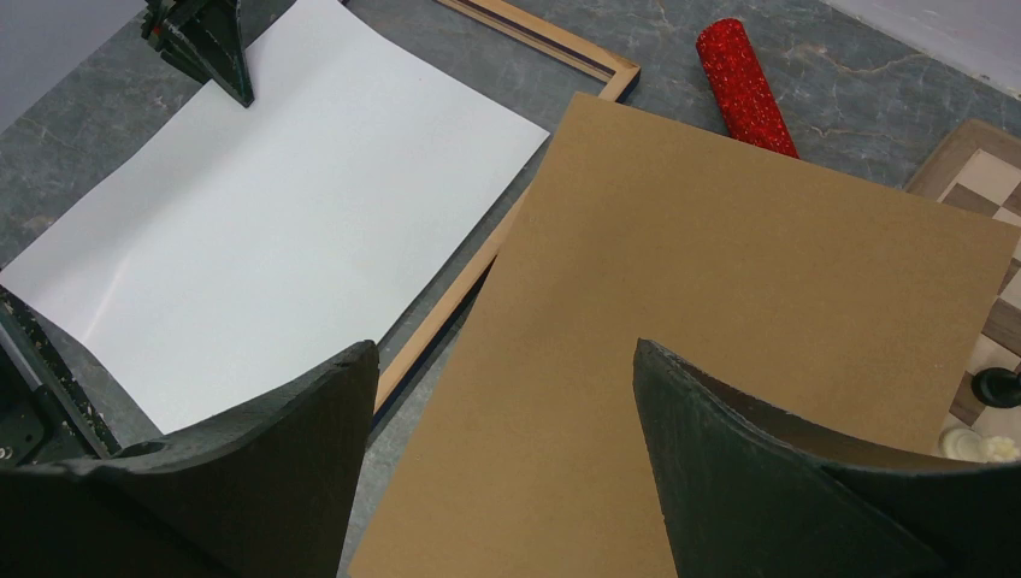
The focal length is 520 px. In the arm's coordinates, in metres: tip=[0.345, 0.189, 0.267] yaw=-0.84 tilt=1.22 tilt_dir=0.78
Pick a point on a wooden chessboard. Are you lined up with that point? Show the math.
Wooden chessboard: pixel (969, 175)
Going straight down, the gripper lands at: (553, 422)
Offset right in the image: about 0.305 m
Offset up in the image: about 0.166 m
Image right, in the arm's axes = (cos(yaw), sin(yaw)) = (cos(-0.84), sin(-0.84)) = (0.667, -0.745)
Image up, in the arm's axes = (-sin(yaw), cos(yaw)) = (0.745, 0.667)
Move = offset right * image right + offset up * image up = 0.305 * (0.667, -0.745) + 0.166 * (0.745, 0.667) = (0.327, -0.117) m
New position = tip + move = (0.345, 0.189) + (0.327, -0.117) = (0.672, 0.072) m
Distance to move = sqrt(0.327^2 + (-0.117)^2) = 0.347 m
Lined up (within 0.02 m)? 0.347 >= 0.02, so no
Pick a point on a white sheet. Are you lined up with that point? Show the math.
White sheet: pixel (246, 253)
Going straight down, the gripper lands at: (553, 422)
Offset right in the image: about -0.278 m
Offset up in the image: about 0.158 m
Image right, in the arm's axes = (cos(yaw), sin(yaw)) = (cos(-0.84), sin(-0.84)) = (0.667, -0.745)
Image up, in the arm's axes = (-sin(yaw), cos(yaw)) = (0.745, 0.667)
Move = offset right * image right + offset up * image up = -0.278 * (0.667, -0.745) + 0.158 * (0.745, 0.667) = (-0.068, 0.312) m
New position = tip + move = (0.345, 0.189) + (-0.068, 0.312) = (0.277, 0.501) m
Distance to move = sqrt((-0.068)^2 + 0.312^2) = 0.319 m
Lined up (within 0.02 m)? 0.319 >= 0.02, so no
